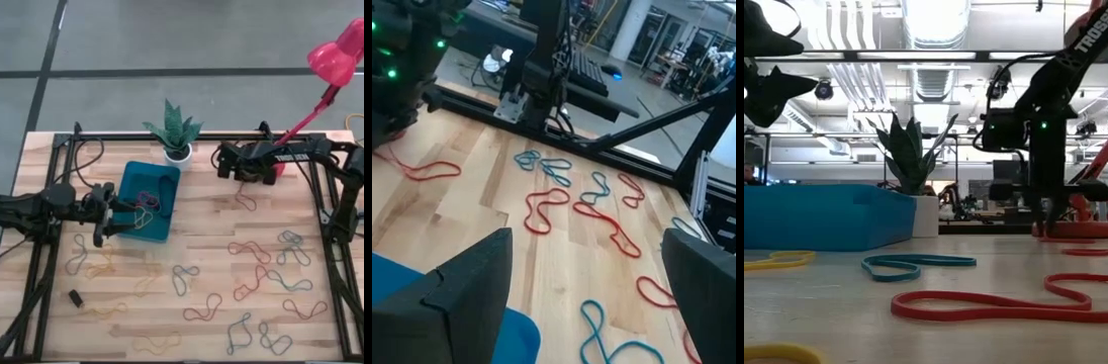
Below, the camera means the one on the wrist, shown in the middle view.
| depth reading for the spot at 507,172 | 580 mm |
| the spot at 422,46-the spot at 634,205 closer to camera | the spot at 422,46 |
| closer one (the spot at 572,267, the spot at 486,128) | the spot at 572,267 |
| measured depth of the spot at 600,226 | 544 mm |
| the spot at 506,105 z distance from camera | 766 mm |
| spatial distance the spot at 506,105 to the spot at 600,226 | 385 mm |
